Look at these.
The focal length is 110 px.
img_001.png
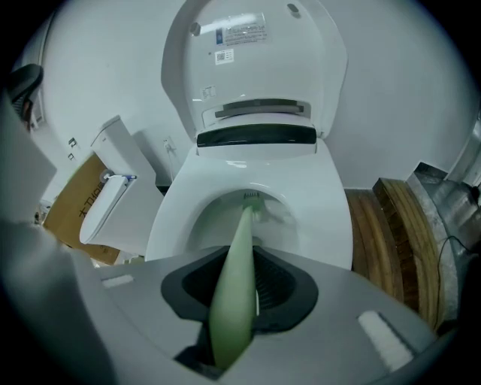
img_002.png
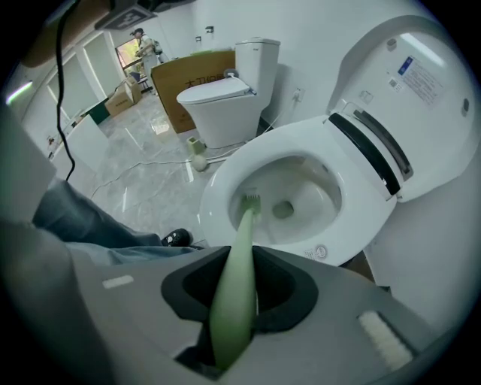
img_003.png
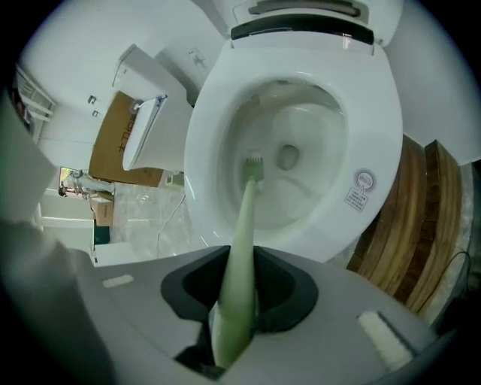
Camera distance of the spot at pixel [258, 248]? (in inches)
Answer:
~3.8 inches
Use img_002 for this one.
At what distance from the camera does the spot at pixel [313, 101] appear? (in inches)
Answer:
~17.2 inches
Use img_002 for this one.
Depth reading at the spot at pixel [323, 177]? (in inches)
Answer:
~13.6 inches
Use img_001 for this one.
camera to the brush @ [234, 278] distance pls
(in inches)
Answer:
~3.0 inches
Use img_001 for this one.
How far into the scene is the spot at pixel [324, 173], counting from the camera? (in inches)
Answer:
~7.3 inches
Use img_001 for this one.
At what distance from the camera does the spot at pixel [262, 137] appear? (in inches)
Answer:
~8.6 inches
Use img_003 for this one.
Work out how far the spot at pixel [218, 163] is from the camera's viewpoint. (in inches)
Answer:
~7.7 inches
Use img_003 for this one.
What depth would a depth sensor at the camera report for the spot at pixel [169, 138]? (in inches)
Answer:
~21.2 inches
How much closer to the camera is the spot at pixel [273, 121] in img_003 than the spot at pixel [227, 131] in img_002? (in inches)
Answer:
15.6 inches
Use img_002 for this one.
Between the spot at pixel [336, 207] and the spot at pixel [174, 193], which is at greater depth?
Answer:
The spot at pixel [174, 193]
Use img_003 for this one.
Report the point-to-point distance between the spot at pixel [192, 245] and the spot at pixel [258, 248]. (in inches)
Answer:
~30.2 inches
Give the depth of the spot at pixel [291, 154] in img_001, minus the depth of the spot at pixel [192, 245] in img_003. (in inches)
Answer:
-18.8 inches
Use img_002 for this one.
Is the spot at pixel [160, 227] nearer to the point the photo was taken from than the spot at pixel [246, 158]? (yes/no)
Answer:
No
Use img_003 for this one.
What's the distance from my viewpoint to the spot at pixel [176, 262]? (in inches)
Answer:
~2.5 inches
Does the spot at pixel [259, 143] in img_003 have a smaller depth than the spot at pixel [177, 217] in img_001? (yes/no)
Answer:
No
